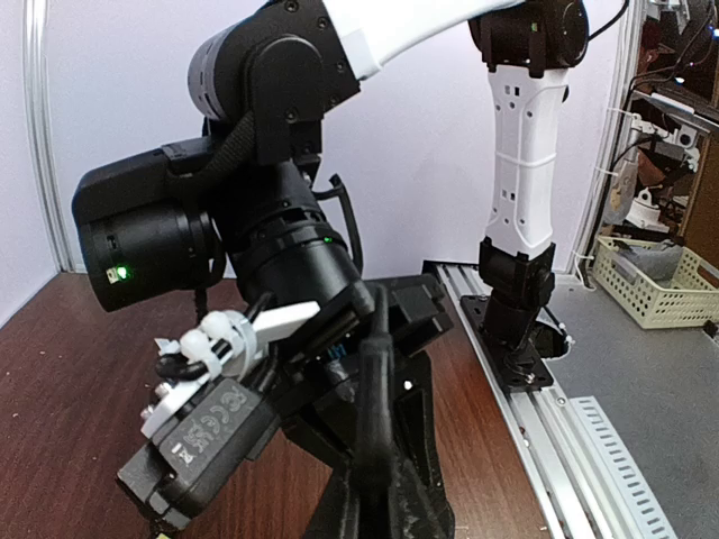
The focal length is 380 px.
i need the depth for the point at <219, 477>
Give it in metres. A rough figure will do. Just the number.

0.09

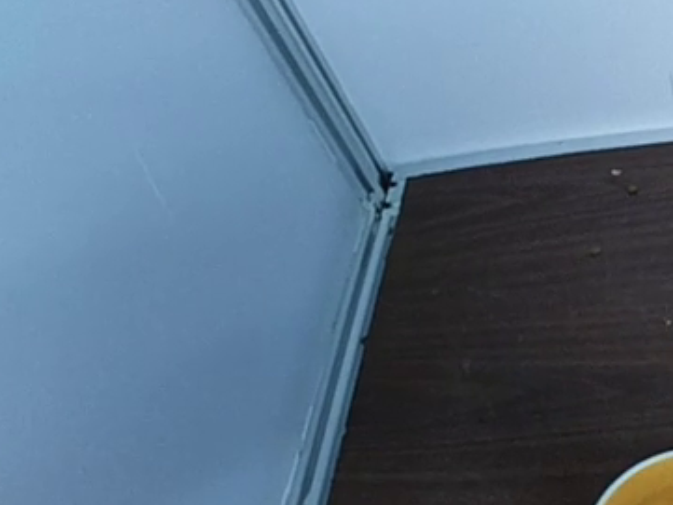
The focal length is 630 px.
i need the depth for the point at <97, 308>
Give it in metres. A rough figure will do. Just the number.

0.35

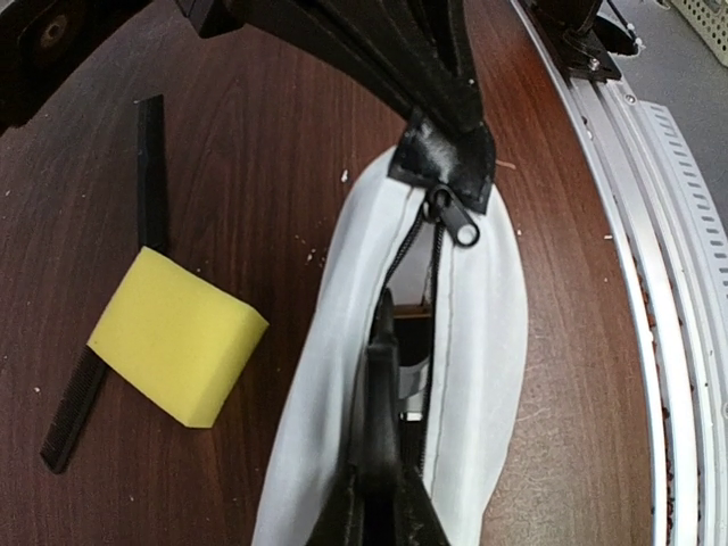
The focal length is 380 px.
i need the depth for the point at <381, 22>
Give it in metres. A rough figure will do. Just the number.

0.08

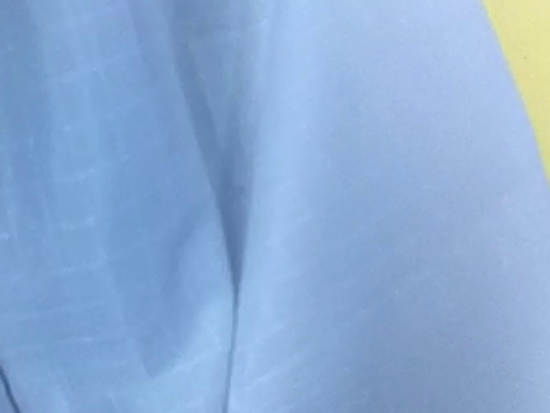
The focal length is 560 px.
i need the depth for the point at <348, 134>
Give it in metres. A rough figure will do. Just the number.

0.11

